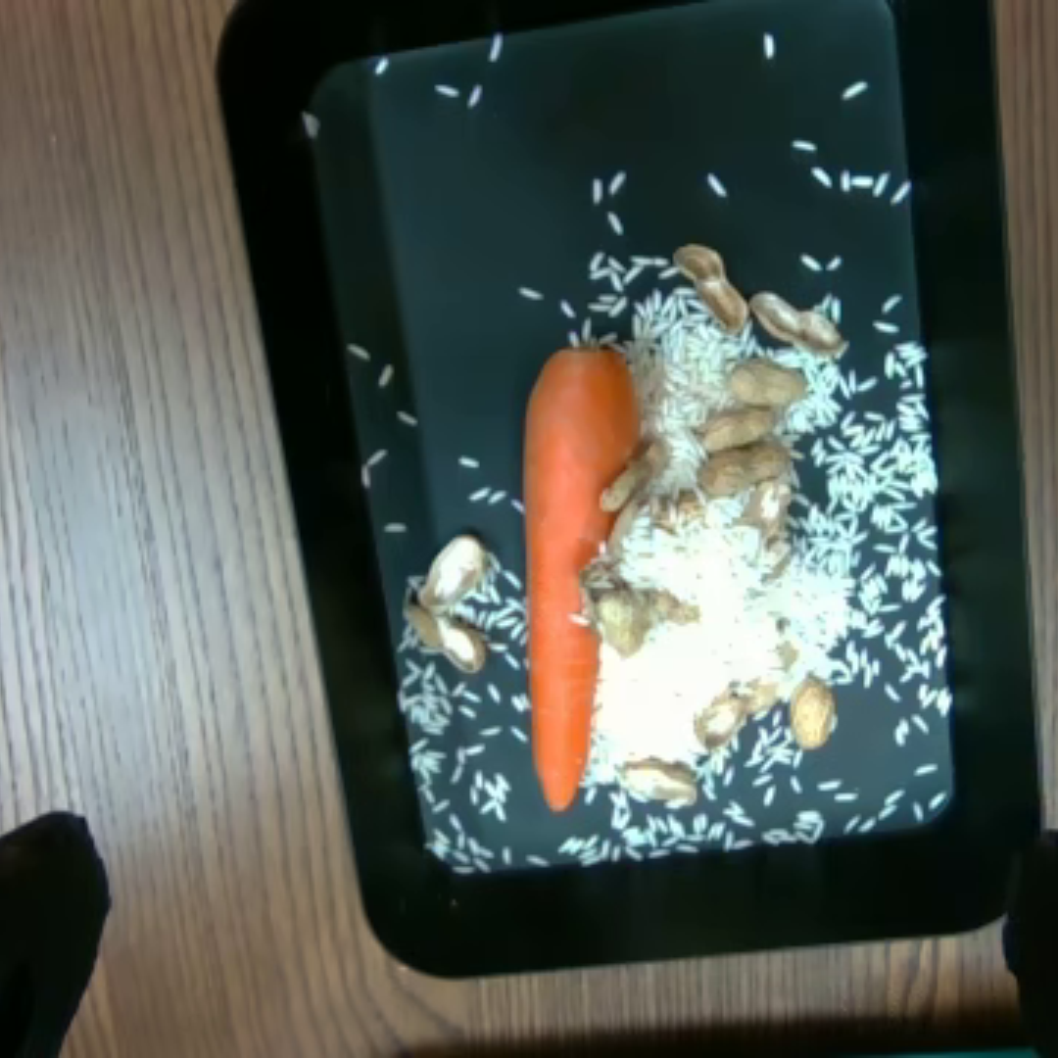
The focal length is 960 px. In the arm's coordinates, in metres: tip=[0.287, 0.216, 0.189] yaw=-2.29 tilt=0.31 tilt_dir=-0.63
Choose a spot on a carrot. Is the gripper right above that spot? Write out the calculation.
Carrot: at (574, 559)
Going straight down, the gripper lands at: (573, 567)
Offset right in the picture ≈ 0.000 m
Offset up in the picture ≈ 0.001 m
Picture right, in the arm's axes = (cos(yaw), sin(yaw)) = (cos(-2.29), sin(-2.29)) = (-0.659, -0.752)
Picture up, in the arm's axes = (-sin(yaw), cos(yaw)) = (0.752, -0.659)
Move = offset right × picture right + offset up × picture up = 0.000 × (-0.659, -0.752) + 0.001 × (0.752, -0.659) = (0.001, -0.001) m
New position = tip + move = (0.287, 0.216) + (0.001, -0.001) = (0.288, 0.215) m
Length of the move = √(0.001² + (-0.001)²) = 0.001 m
Lined up (within 0.02 m)? 0.001 < 0.02, so yes
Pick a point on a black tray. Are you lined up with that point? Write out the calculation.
Black tray: at (301, 354)
Going straight down, the gripper lands at: (573, 567)
Offset right in the picture ≈ -0.079 m
Offset up in the picture ≈ 0.057 m
Picture right, in the arm's axes = (cos(yaw), sin(yaw)) = (cos(-2.29), sin(-2.29)) = (-0.659, -0.752)
Picture up, in the arm's axes = (-sin(yaw), cos(yaw)) = (0.752, -0.659)
Move = offset right × picture right + offset up × picture up = -0.079 × (-0.659, -0.752) + 0.057 × (0.752, -0.659) = (0.095, 0.022) m
New position = tip + move = (0.287, 0.216) + (0.095, 0.022) = (0.382, 0.238) m
Length of the move = √(0.095² + 0.022²) = 0.098 m
Lined up (within 0.02 m)? 0.098 ≥ 0.02, so no
